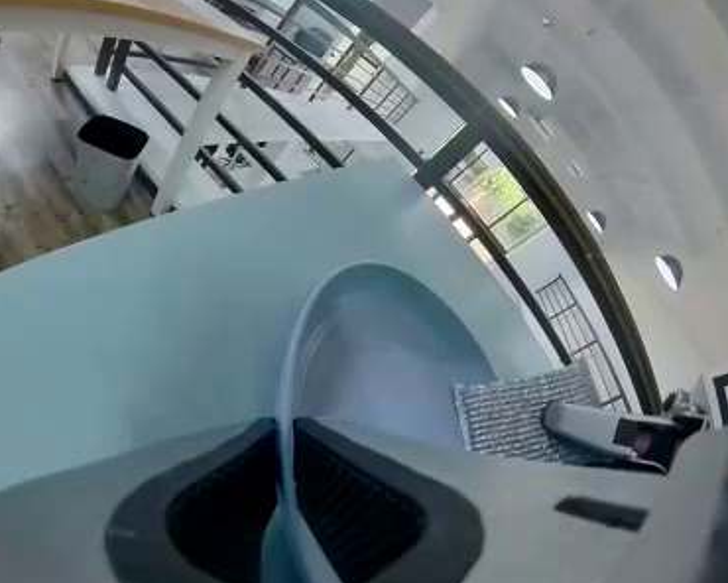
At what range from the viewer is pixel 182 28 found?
0.397 meters

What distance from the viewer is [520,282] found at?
89.2 cm

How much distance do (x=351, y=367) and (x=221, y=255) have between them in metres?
0.104

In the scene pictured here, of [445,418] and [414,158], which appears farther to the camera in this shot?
[414,158]

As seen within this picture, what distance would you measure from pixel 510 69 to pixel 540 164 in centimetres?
650.0

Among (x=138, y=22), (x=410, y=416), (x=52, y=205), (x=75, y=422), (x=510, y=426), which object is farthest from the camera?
(x=52, y=205)

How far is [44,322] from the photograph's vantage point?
0.074 meters

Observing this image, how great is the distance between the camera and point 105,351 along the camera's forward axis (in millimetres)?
90

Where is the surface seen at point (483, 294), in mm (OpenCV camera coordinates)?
(227, 7, 576)

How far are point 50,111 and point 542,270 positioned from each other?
23.103ft

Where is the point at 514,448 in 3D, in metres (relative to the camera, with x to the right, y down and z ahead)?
(0.130, 0.128, 0.235)

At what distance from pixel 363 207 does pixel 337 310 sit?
0.212m

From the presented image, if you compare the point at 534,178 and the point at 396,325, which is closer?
the point at 396,325

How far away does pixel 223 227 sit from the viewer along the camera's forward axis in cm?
17.4

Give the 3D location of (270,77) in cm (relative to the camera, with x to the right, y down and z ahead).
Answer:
(-96.6, -251.9, 286.7)

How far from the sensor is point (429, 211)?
63.2cm

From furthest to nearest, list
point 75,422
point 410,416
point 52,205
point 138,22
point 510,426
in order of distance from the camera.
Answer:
point 52,205, point 138,22, point 510,426, point 410,416, point 75,422

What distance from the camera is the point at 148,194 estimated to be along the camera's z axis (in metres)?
0.997

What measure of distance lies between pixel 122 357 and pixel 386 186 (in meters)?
0.472

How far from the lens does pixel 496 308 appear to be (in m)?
0.604

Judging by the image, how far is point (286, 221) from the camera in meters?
0.228

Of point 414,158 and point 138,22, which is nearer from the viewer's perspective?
point 138,22

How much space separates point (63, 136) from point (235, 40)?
1.010m
